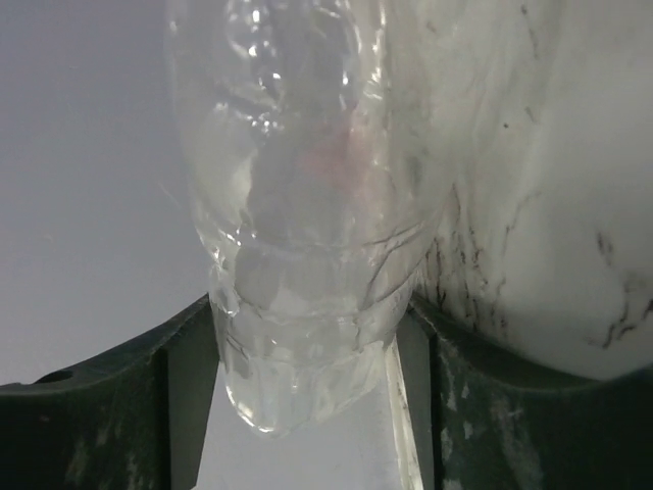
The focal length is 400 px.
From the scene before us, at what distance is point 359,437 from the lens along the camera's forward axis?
0.243 metres

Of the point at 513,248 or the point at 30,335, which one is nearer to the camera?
the point at 513,248

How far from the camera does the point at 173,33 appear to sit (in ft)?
0.449

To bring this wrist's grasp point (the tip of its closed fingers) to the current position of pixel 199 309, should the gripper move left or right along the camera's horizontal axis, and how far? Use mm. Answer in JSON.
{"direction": "left", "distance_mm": 35}

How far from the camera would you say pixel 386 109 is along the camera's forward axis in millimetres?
96

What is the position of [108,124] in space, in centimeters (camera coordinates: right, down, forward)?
(-8.2, -4.6, 14.7)

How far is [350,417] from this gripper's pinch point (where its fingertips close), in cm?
11.7

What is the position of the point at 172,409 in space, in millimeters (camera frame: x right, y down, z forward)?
(-35, 36, 89)

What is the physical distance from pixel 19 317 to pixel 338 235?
0.146 meters

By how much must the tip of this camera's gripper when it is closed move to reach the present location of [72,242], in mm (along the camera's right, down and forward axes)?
(-97, -22, 10)

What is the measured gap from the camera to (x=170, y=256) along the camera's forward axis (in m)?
0.172

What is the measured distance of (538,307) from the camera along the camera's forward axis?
0.076 meters

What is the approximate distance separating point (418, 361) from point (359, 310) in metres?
0.024

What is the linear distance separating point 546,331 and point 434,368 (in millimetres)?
25

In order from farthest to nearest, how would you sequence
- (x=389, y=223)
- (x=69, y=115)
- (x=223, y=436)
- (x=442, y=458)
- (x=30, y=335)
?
(x=223, y=436)
(x=30, y=335)
(x=69, y=115)
(x=389, y=223)
(x=442, y=458)

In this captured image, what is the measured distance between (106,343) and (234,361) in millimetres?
80

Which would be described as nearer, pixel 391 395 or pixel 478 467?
pixel 478 467

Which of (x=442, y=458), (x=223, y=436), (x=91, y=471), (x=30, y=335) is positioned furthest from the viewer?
(x=223, y=436)

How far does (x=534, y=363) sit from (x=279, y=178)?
72 millimetres

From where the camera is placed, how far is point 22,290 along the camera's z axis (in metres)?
0.160

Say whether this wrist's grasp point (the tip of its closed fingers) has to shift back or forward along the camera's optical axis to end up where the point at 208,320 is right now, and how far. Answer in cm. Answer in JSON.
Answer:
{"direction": "back", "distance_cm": 2.8}

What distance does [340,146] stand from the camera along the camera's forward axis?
9.8 cm

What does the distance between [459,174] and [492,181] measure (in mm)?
12

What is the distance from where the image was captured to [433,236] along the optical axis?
113 millimetres

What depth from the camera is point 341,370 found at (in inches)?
5.32

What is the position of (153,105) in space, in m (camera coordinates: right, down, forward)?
(-0.066, -0.053, 0.149)

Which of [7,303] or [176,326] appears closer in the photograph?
[176,326]
